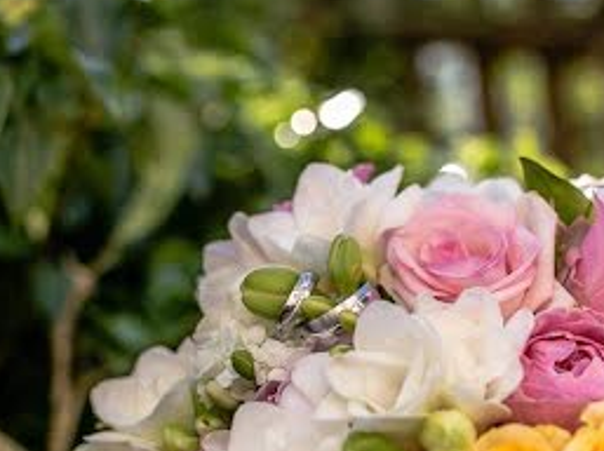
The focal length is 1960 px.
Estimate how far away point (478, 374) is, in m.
0.569
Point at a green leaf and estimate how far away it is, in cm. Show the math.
Pixel: (158, 170)
Endpoints: (121, 252), (179, 104)
Apparent size = √((179 - 121)² + (252 - 104)²) = 159 px
Real size ≈ 7.5 cm
Distance from the camera = focal length · real size / apparent size = 1960 · 7.5 / 159 = 92.5 cm
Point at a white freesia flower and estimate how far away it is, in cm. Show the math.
Pixel: (306, 229)
Endpoints: (200, 280), (417, 186)
Apparent size = √((417 - 200)² + (280 - 186)²) = 236 px
Real size ≈ 7.7 cm
Distance from the camera = focal length · real size / apparent size = 1960 · 7.7 / 236 = 63.9 cm
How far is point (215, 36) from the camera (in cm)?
116.7
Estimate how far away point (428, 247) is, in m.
0.611
